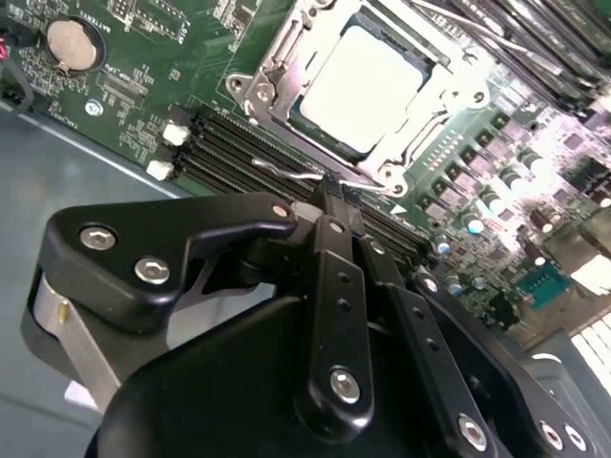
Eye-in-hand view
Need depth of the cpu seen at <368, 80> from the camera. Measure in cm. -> Depth: 16.0 cm.
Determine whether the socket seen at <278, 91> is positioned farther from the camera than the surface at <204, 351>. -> yes
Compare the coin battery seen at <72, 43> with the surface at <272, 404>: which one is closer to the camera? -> The surface at <272, 404>, it seems.
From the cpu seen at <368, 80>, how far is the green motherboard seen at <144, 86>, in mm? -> Around 101 mm, point to point.
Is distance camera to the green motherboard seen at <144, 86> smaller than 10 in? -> yes
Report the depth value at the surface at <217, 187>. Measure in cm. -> 19.7 cm or so.
